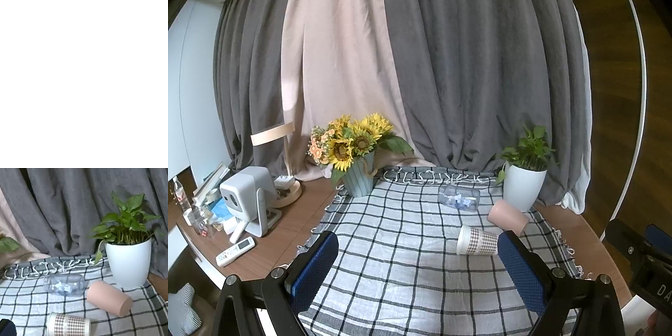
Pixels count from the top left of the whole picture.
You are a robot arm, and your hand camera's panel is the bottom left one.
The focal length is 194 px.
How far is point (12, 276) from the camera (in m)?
0.754
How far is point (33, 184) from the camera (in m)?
0.602
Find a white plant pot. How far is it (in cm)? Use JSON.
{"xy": [129, 263], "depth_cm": 53.7}
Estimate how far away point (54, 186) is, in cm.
62.7
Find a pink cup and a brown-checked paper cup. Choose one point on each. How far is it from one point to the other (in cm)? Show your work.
Pink cup: at (109, 298), depth ≈ 47.9 cm
Brown-checked paper cup: at (68, 327), depth ≈ 41.1 cm
Offset in the image plane ≈ 10.9 cm
Depth offset = 47.9 − 41.1 = 6.8 cm
Total distance = √(offset in the image plane² + depth offset²) = √(10.9² + 6.8²) = 12.8 cm
